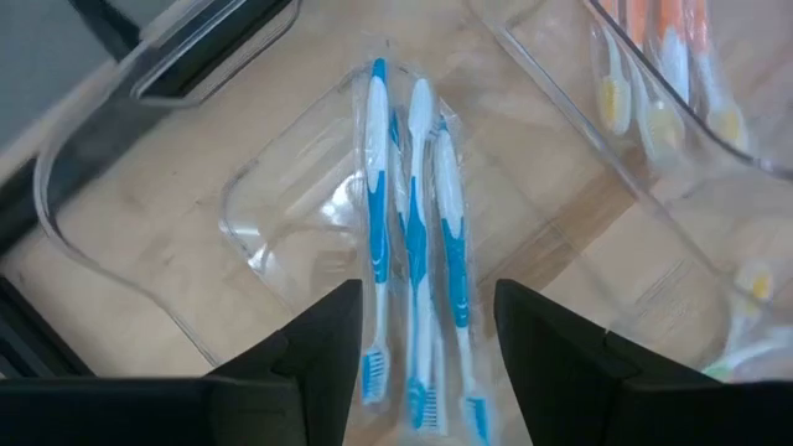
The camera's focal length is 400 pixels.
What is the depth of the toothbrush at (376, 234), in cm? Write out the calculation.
Physical size ≈ 19.0 cm
Edges: (375, 402), (379, 58)
Size in pixels = √((379 - 375)² + (402 - 58)²) = 344 px
Distance = focal length × physical size / size in pixels = 400 × 19.0 / 344 = 22.1 cm
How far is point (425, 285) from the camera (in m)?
0.213
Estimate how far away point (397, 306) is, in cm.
22.4
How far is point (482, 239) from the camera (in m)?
0.234
